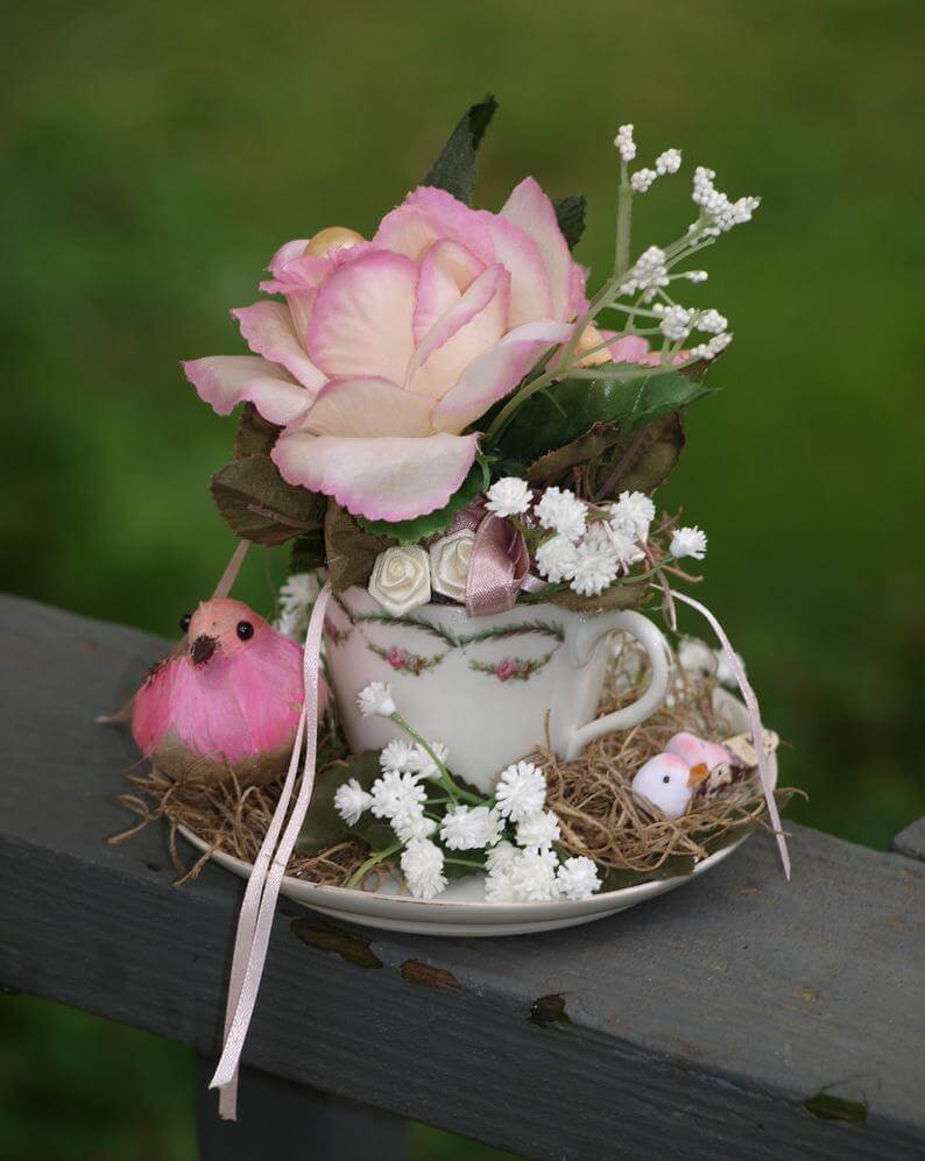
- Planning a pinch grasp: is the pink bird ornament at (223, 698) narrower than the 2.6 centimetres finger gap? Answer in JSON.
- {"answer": false}
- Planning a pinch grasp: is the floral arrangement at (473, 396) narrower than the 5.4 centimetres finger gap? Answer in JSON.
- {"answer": false}
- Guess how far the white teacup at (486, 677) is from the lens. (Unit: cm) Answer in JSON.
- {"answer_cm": 51.7}
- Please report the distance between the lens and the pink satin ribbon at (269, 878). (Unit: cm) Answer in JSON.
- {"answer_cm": 49.2}
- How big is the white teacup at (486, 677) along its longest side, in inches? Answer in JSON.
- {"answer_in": 3.1}
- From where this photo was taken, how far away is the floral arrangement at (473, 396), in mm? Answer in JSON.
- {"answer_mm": 486}
